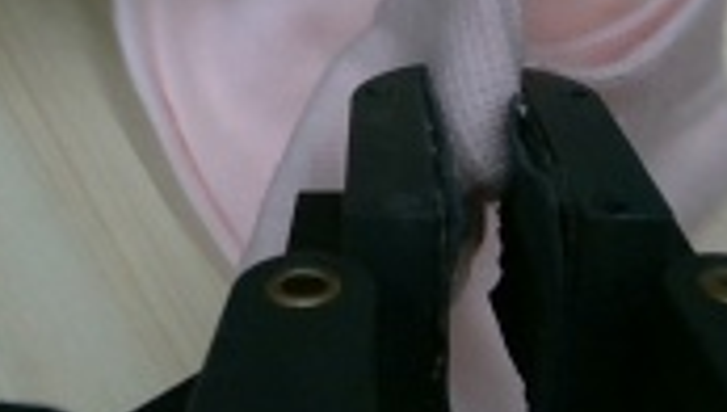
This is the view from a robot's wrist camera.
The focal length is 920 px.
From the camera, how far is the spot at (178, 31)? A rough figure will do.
Around 18 centimeters.
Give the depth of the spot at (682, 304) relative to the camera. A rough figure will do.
7 centimeters, roughly.
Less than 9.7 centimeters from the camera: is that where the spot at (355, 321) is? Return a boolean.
True
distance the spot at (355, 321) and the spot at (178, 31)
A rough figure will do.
Around 13 centimeters.
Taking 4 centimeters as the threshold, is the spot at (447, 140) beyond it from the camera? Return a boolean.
True
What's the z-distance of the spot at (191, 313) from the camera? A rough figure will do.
Roughly 18 centimeters.
